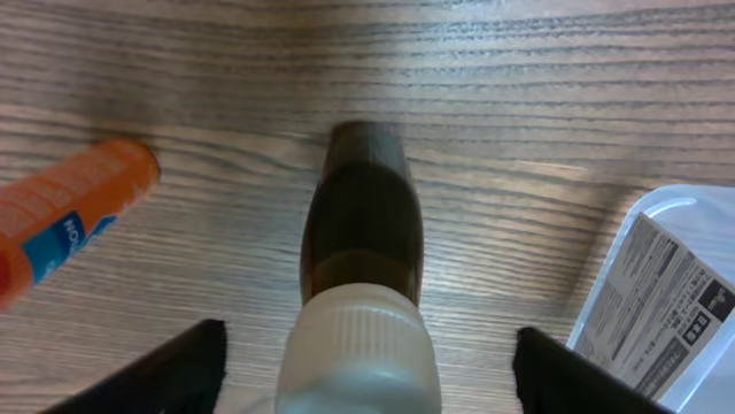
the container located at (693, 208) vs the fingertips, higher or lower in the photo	Higher.
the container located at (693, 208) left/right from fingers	Right: 148 mm.
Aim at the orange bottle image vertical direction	Up.
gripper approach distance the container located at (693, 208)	81 mm.
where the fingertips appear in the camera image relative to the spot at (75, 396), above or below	Above.
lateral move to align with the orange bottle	Left: 95 mm.
